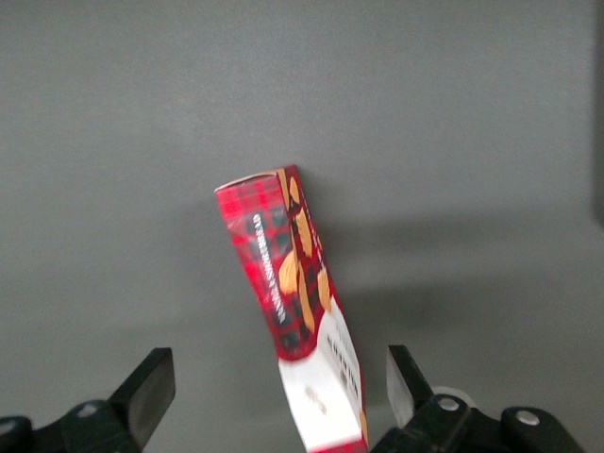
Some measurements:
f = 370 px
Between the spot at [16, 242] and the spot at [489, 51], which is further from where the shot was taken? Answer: The spot at [16, 242]
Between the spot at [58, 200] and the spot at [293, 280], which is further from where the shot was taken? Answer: The spot at [58, 200]
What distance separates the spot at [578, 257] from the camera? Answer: 32.1 centimetres
